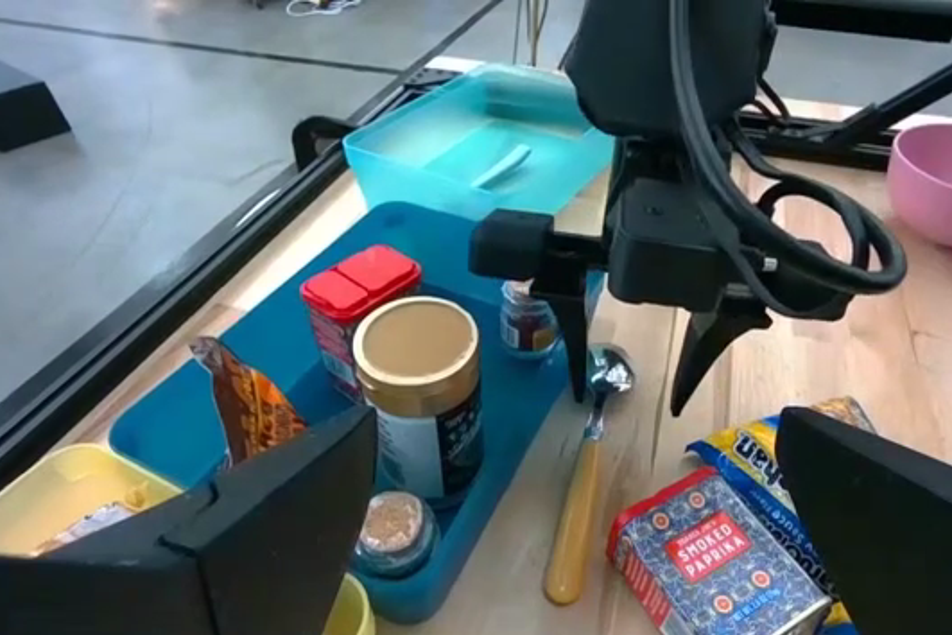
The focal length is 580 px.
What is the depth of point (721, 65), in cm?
19.4
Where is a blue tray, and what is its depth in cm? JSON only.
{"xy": [169, 431], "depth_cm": 32.1}
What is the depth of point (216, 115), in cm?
289.3
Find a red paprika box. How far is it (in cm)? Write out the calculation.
Pixel: (375, 277)
Endpoints: (323, 360), (380, 246)
Span in pixels = √((380 − 323)² + (360 − 246)²) = 127 px
Real span ≈ 8.2 cm
Depth = focal length × real span / span in pixels = 580 × 8.2 / 127 = 37.4 cm
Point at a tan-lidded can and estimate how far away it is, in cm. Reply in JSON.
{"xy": [415, 338], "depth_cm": 27.6}
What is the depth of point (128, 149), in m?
2.615
